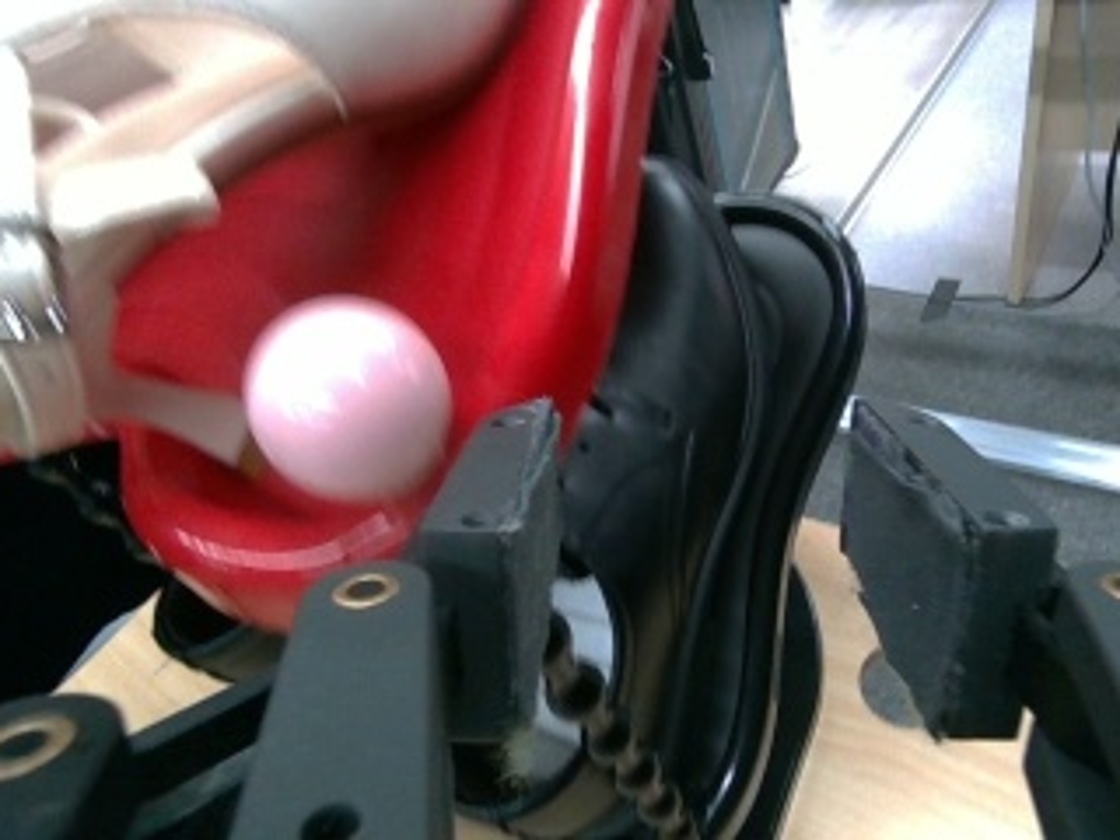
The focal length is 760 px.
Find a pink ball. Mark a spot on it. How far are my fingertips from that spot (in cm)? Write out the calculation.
Where the fingertips would meet: pixel (701, 477), depth ≈ 11.2 cm
Pink ball: pixel (348, 393), depth ≈ 11.3 cm
Ahead = object depth - fingertip depth = 11.3 - 11.2 = 0.1 cm
Right of the fingertips ≈ -5.3 cm
Down from the fingertips ≈ -1.2 cm
Total distance = √(ahead² + right² + down²) = √(0.1² + (-5.3)² + (-1.2)²) = 5.4 cm
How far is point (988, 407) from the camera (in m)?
1.368
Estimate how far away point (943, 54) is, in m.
2.398
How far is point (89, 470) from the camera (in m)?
0.313
